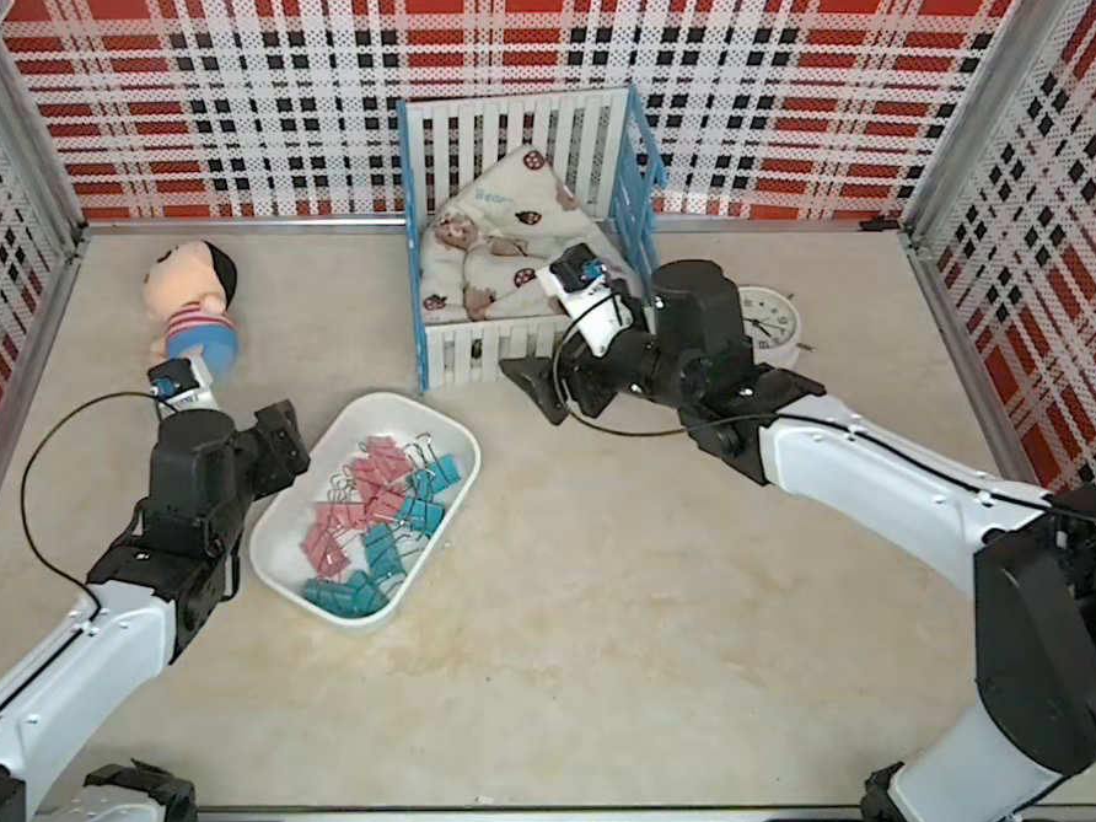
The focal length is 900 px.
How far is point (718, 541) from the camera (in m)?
0.946
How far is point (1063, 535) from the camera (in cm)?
50.2
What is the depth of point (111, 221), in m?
1.292
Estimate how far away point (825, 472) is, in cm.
59.1
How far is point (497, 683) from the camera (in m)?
0.854
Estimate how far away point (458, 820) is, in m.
0.787
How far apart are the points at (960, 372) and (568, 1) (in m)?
0.647
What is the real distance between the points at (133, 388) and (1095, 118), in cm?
99.6
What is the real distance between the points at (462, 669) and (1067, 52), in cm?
92.3
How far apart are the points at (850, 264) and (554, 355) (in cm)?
63.0
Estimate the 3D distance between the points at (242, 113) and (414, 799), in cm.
81.2
